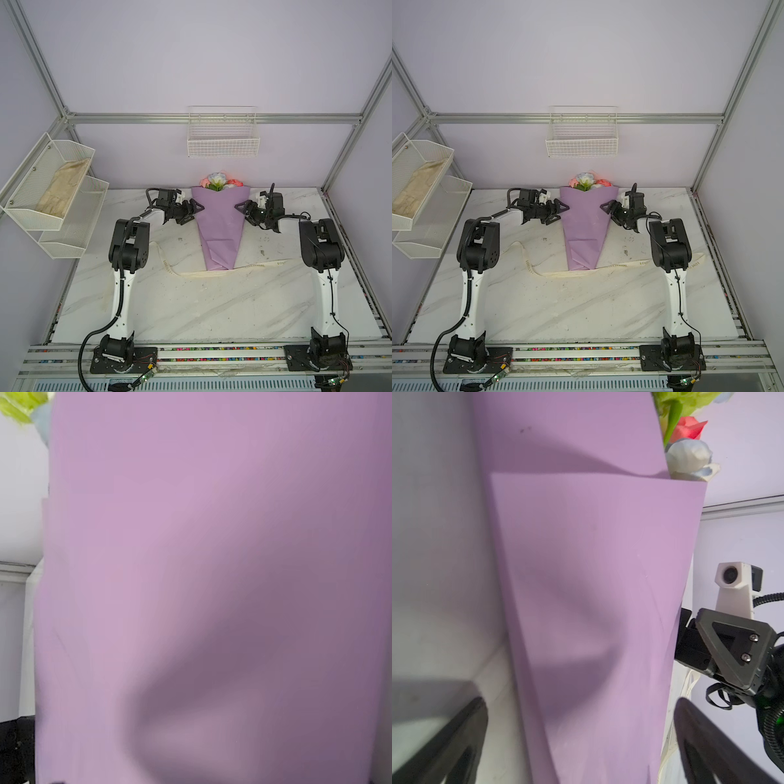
Less than 17 in between the lens and the spot at pixel (29, 738)? Reply YES or NO.

YES

Of the two, the spot at pixel (10, 428) and the spot at pixel (14, 551), which is closest to the camera? Tell me briefly.

The spot at pixel (10, 428) is in front.

farther from camera: the spot at pixel (4, 618) than the spot at pixel (386, 720)? Reply YES or NO.

YES

The spot at pixel (15, 578) is how far from the camera? Tell me briefly.

Looks like 28.5 in.

Estimate the camera's range to the spot at pixel (21, 474). Tell me briefly.

Estimated at 14.4 in.

How far off is the spot at pixel (10, 428) from the spot at pixel (386, 720)? Tell me briefly.

I get 12.4 in.

